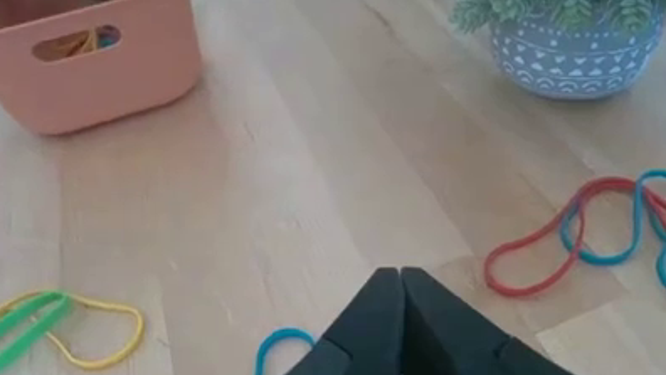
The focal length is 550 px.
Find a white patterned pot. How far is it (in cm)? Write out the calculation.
Location: (582, 64)
Edge pixels: (495, 58), (648, 56)
Size in pixels = √((648 − 495)² + (58 − 56)²) = 153 px
True size ≈ 7.9 cm
Depth = focal length × true size ÷ size in pixels = 550 × 7.9 ÷ 153 = 28.4 cm
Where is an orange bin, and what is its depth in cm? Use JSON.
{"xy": [68, 93], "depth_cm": 32.4}
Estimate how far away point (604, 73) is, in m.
0.289
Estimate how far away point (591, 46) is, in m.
0.276
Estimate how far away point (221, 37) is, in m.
0.421
